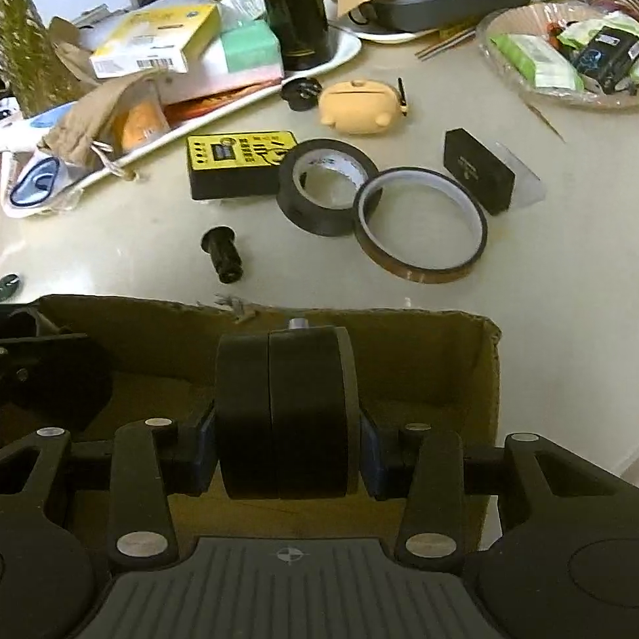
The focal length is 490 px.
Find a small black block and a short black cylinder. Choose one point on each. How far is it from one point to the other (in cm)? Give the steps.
Small black block: pixel (479, 170), depth: about 30.7 cm
Short black cylinder: pixel (223, 252), depth: about 32.0 cm
Gap across the image: about 18.0 cm
Depth gap = 32.0 - 30.7 = 1.3 cm
Distance = sqrt(gap across the image^2 + depth gap^2) = sqrt(18.0^2 + 1.3^2) = 18.0 cm
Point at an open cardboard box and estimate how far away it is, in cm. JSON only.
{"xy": [426, 356], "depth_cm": 19.9}
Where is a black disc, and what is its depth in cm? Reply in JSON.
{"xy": [288, 411], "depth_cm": 10.6}
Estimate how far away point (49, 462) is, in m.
0.074
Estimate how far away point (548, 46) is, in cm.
39.1
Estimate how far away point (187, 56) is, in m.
0.423
